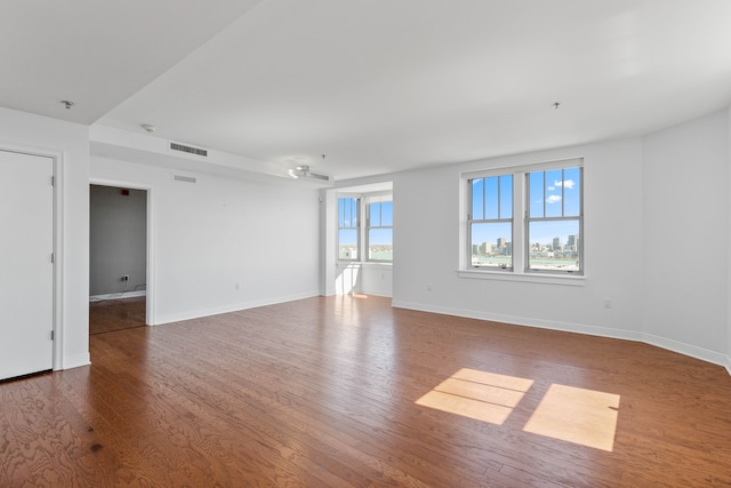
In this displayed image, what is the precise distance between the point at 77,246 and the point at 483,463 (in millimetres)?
4153

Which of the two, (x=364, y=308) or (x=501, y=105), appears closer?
(x=501, y=105)

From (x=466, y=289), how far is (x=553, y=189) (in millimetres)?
2105

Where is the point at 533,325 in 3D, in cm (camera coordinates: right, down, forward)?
(258, 124, 544)

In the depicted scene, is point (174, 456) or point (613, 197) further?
point (613, 197)

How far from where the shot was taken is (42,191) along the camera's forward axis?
3.42 m

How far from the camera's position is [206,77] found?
297 cm

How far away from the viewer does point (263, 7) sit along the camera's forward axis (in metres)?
2.06

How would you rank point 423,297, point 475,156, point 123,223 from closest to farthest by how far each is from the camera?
point 475,156 → point 423,297 → point 123,223

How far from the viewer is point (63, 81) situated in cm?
265

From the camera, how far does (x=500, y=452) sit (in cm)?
216

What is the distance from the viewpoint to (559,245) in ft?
17.8

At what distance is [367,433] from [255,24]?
274 centimetres

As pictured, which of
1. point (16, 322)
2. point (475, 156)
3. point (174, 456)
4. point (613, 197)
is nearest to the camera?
point (174, 456)

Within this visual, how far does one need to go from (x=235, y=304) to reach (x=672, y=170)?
6.83 m

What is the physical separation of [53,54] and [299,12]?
5.30ft

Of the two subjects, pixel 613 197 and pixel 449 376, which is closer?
pixel 449 376

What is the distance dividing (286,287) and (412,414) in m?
5.39

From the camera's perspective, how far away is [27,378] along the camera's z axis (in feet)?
10.8

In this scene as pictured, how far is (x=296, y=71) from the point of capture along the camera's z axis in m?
2.87

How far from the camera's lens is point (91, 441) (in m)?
2.24

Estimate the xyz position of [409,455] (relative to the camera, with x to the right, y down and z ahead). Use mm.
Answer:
(262, 1261, 2117)

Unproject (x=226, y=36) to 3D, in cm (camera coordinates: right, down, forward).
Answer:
(-92, -138, 236)
